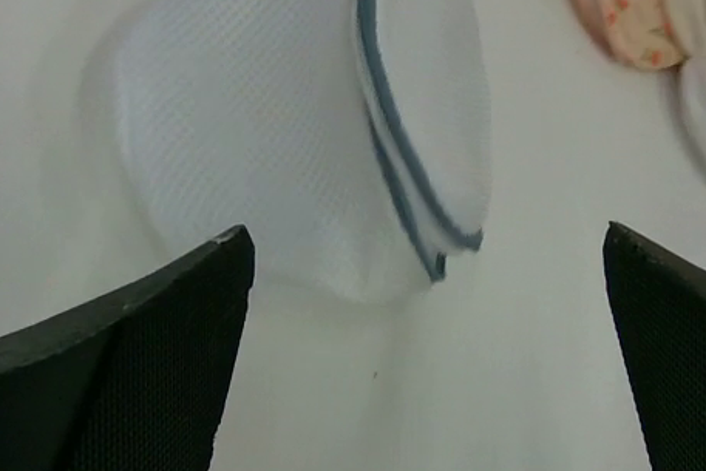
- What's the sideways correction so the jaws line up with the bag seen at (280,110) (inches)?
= left 2.4
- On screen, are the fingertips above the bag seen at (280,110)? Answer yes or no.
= no
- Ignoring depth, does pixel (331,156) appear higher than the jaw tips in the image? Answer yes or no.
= yes
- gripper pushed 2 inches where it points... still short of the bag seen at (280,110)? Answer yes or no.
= yes
